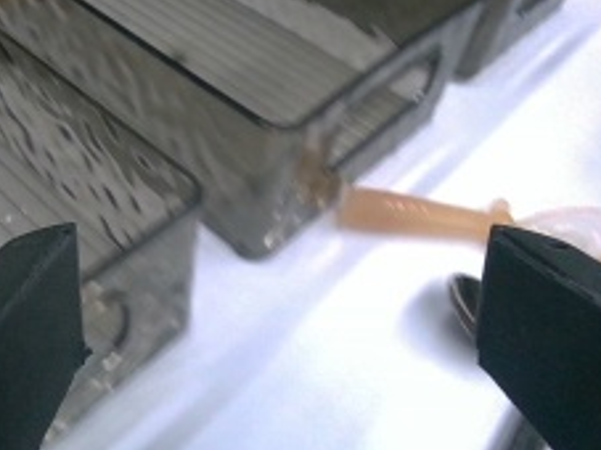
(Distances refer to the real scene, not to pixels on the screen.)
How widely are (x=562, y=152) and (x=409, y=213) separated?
12.2 centimetres

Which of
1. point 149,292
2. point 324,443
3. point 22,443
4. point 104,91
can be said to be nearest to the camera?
point 22,443

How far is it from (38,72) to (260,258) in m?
0.116

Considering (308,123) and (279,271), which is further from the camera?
(279,271)

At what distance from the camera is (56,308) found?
8.2cm

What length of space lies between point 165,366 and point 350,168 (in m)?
0.121

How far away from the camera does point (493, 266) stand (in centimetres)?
9.3

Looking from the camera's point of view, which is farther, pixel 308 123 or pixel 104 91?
pixel 104 91

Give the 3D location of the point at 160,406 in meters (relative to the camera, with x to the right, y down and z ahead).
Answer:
(-0.051, 0.065, 0.202)

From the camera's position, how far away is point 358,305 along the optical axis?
0.803ft

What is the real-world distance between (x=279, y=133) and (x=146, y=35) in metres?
0.192

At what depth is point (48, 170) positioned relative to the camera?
0.242 meters

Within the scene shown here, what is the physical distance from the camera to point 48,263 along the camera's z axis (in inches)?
3.10

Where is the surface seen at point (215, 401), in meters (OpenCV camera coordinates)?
(-0.031, 0.064, 0.207)

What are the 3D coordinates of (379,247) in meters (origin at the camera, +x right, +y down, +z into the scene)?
(0.035, 0.010, 0.266)

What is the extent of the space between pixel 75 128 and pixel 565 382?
17.8 centimetres

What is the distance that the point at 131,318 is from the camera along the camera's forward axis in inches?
6.93

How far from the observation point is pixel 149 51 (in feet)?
0.676

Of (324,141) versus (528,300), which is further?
(324,141)

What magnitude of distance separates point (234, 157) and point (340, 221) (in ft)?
0.255

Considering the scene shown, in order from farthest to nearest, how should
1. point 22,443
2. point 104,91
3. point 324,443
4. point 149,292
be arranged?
point 104,91 → point 324,443 → point 149,292 → point 22,443

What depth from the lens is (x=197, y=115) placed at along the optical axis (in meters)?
0.208

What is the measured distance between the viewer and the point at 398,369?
22.9 cm
